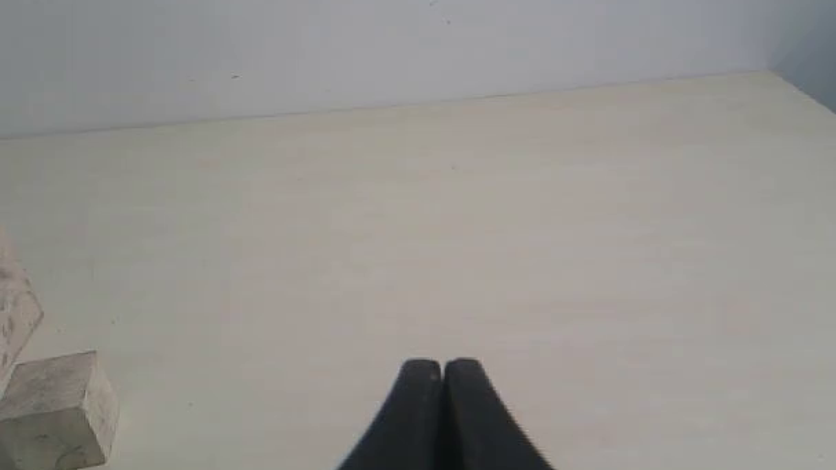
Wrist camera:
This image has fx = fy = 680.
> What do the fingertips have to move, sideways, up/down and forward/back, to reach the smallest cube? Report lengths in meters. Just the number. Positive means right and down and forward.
(-0.17, +0.11, +0.16)
